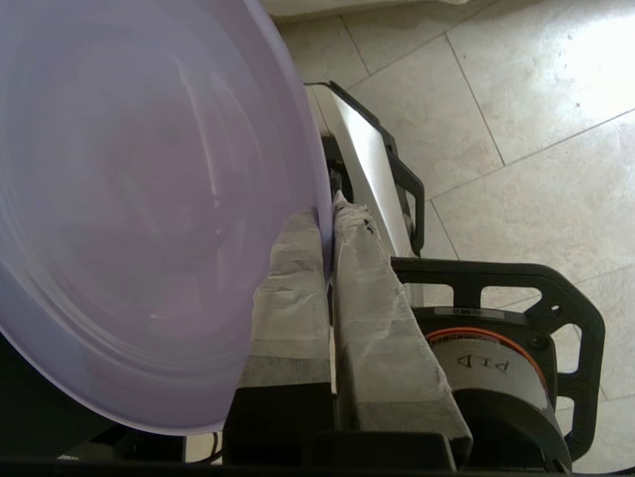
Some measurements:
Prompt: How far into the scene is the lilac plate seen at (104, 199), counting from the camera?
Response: About 19.0 cm

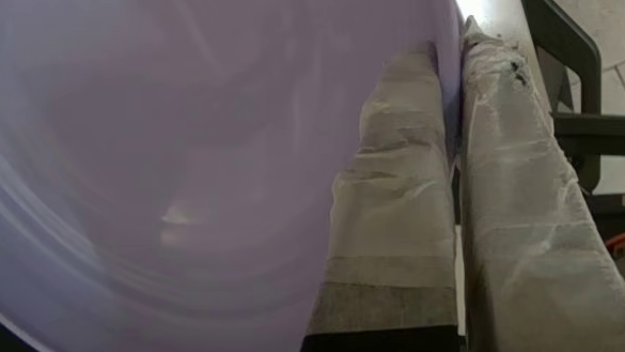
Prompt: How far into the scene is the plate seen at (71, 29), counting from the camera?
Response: About 20.7 cm

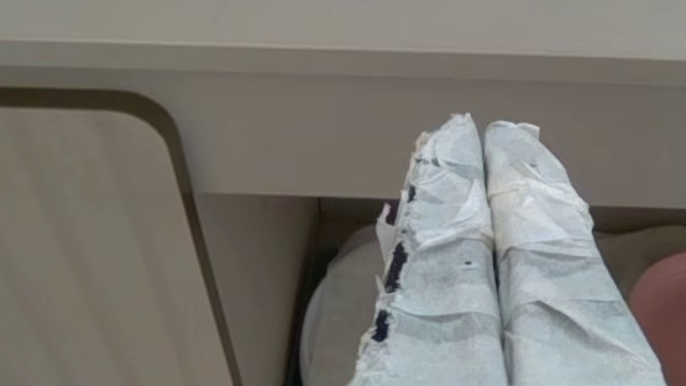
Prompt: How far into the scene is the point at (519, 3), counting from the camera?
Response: About 37.9 cm

